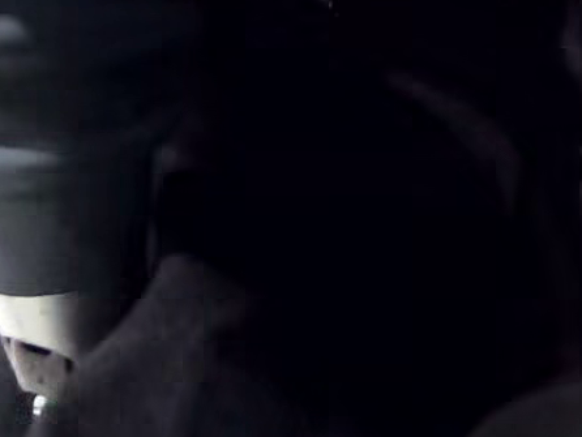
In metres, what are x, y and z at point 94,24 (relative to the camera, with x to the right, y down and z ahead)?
(-0.020, -0.020, 0.038)

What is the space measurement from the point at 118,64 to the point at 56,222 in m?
0.022

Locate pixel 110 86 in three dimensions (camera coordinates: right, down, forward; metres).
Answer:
(-0.021, -0.015, 0.043)

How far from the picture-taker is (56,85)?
3.9 centimetres

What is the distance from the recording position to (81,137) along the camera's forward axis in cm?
4.4

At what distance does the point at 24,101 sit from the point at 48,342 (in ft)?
0.127

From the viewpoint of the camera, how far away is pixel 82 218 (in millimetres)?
49

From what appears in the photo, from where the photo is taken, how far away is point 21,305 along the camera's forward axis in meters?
0.055

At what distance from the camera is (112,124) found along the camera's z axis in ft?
0.149

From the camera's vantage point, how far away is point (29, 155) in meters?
0.042

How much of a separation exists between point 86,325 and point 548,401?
71 mm

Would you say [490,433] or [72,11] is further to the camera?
[490,433]

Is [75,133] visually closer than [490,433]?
Yes

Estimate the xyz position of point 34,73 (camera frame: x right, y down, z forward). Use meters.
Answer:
(-0.027, -0.015, 0.038)

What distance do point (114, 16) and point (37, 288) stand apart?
0.129 ft

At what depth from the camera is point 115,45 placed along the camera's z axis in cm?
4.1

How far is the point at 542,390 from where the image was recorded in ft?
0.224

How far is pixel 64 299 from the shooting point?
5.5cm
